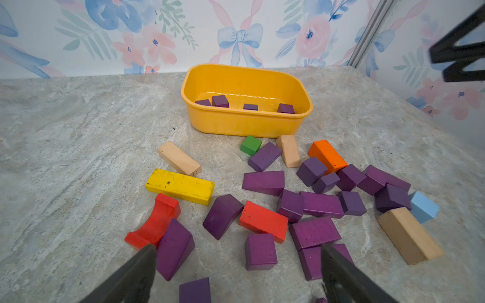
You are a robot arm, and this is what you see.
Prompt: Which direction, right or left, should a viewer glance to move from the red arch over to the light blue cube at (x=423, y=207) in this picture?
Response: right

Prompt: In the horizontal range covered by the light blue cube at (x=423, y=207) and the yellow bar, is the yellow bar at the left or right end?
Response: left

Prompt: If the orange block at (x=326, y=155) were pushed a little toward the left edge of the frame, would it get farther from the centre?
Response: no

Prompt: If the flat red block at (x=263, y=221) were in the middle of the frame, which direction, left or right, would the camera turn to put the yellow bar there instead?
Response: left

Prompt: If the red arch were moved to exactly where the green cube at (x=250, y=145) is, would it look smaller in the photo?
Response: yes

Prompt: If this photo were rotated 90 degrees clockwise, would the red arch be below or above the orange block at (x=326, y=155)?
Response: above

